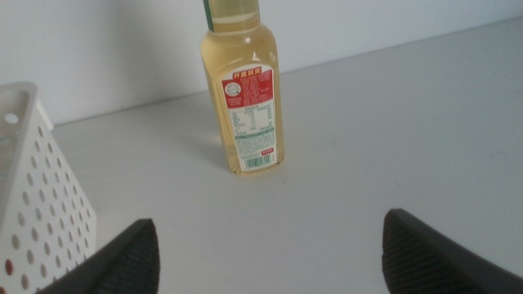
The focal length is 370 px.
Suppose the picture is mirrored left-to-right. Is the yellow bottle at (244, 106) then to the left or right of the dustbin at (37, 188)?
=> left
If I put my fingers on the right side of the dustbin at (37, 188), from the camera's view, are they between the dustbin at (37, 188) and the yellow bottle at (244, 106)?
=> yes
